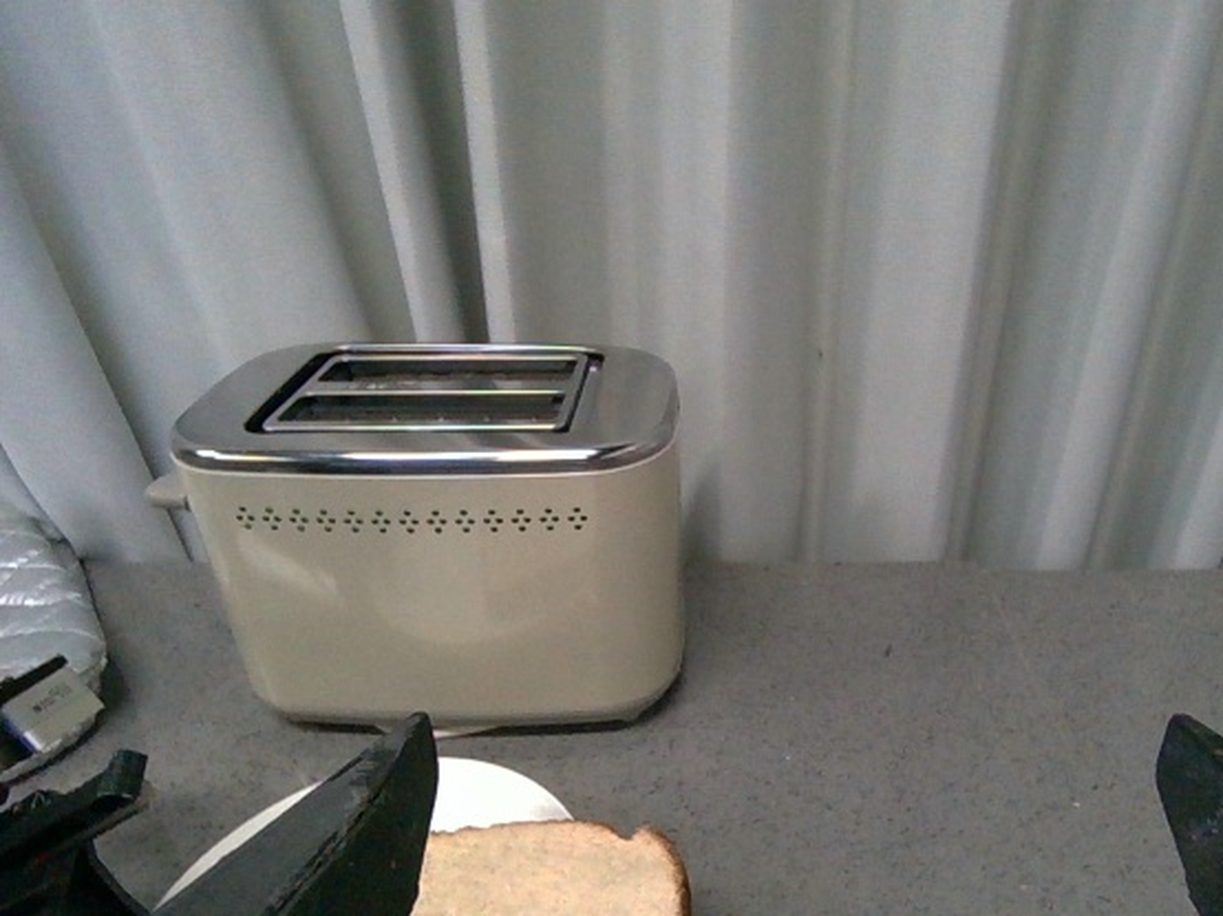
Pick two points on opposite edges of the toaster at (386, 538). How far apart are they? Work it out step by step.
True size: about 23.6 cm
Edge pixels: (204, 538), (678, 538)
Size in pixels = 678 - 204 = 474 px
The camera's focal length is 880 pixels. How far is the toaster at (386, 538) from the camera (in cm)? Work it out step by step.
Distance = focal length * true size / size in pixels = 880 * 23.6 / 474 = 43.8 cm
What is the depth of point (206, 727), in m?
0.509
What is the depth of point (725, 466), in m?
0.643
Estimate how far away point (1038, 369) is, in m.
0.633
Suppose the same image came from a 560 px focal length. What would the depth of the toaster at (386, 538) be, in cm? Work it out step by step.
Distance = focal length * true size / size in pixels = 560 * 23.6 / 474 = 27.9 cm
